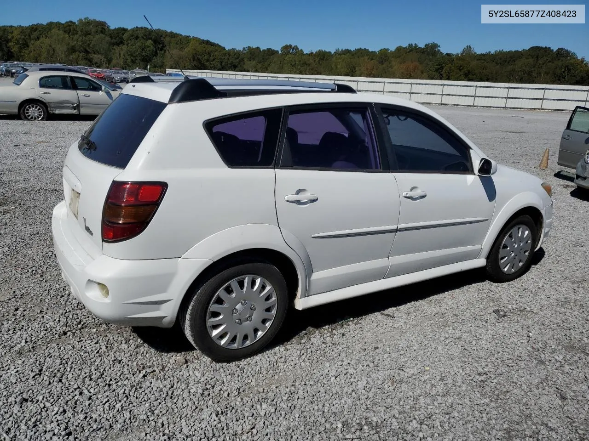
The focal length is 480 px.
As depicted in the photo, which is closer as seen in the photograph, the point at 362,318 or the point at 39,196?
the point at 362,318

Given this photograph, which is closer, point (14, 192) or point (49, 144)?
point (14, 192)

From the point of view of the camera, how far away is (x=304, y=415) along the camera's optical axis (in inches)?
111

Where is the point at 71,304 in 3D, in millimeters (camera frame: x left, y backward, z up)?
(1800, -3906, -678)

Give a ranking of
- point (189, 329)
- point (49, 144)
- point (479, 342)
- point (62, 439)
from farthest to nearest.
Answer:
point (49, 144), point (479, 342), point (189, 329), point (62, 439)

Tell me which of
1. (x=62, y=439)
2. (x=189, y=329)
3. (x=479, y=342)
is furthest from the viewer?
(x=479, y=342)

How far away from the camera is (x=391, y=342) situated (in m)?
3.63

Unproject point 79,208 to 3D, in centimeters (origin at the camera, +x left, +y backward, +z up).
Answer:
(139, -314, 8)

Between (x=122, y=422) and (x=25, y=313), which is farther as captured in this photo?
(x=25, y=313)

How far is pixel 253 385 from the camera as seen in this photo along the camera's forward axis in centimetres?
307

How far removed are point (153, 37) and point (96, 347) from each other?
2557 mm

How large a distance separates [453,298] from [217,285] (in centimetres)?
242

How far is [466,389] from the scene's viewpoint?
10.2 ft

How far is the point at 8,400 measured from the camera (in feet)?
9.14

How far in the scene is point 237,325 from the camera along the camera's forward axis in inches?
126

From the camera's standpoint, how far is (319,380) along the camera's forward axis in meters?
3.15

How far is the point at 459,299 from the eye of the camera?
4.43m

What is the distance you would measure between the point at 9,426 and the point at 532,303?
13.6 ft

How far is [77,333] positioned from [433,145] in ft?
10.7

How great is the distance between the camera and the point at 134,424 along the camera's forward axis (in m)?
2.67

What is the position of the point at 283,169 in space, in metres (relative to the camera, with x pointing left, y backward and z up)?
(0.07, -3.19, 0.34)

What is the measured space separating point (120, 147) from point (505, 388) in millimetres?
2920

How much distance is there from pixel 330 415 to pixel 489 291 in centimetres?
248
